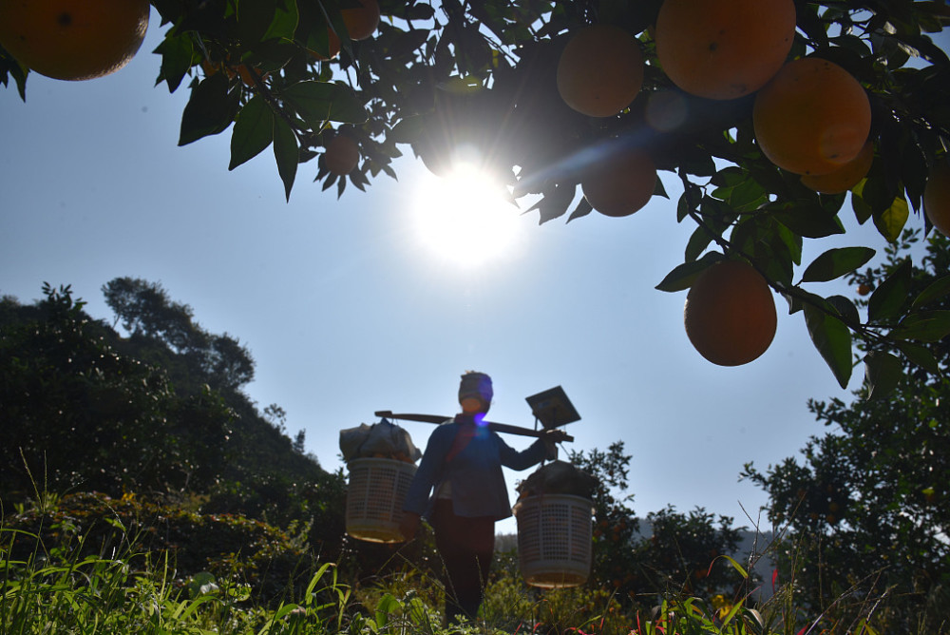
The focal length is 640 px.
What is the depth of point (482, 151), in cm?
182.3
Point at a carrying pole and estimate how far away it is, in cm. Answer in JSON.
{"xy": [487, 423], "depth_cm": 447.9}
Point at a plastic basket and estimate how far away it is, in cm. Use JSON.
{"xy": [554, 539], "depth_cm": 367.1}
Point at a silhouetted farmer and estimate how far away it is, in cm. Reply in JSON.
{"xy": [466, 493], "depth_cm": 398.5}
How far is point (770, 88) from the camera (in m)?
1.491
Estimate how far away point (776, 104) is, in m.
1.470
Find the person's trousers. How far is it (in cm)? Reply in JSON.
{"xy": [463, 558], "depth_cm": 390.0}
